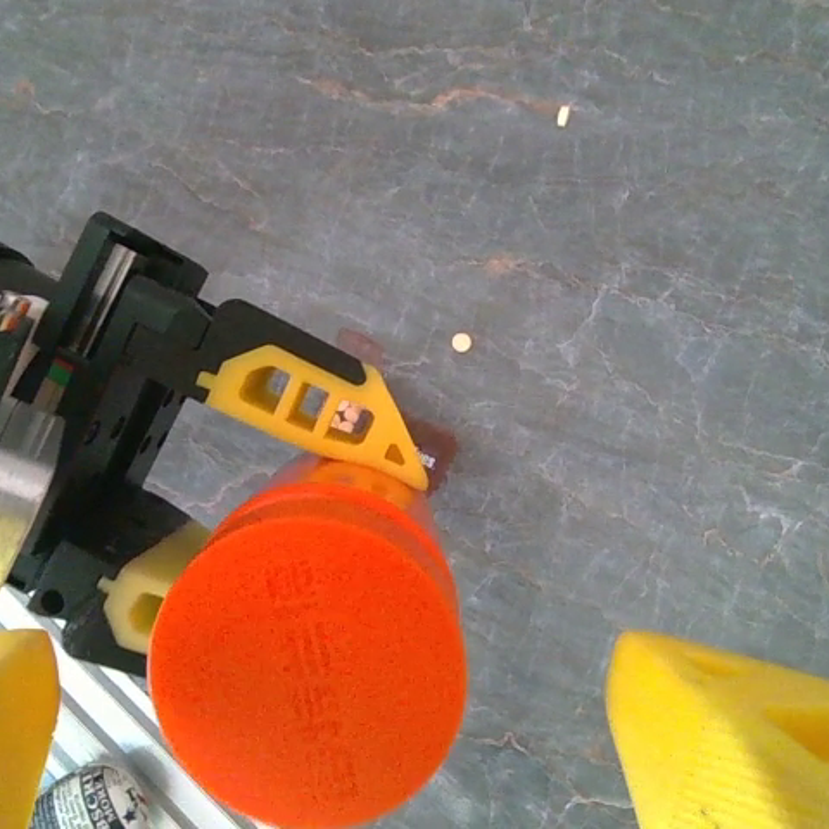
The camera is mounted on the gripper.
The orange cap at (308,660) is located 0.01m from the end effector's fingertips.
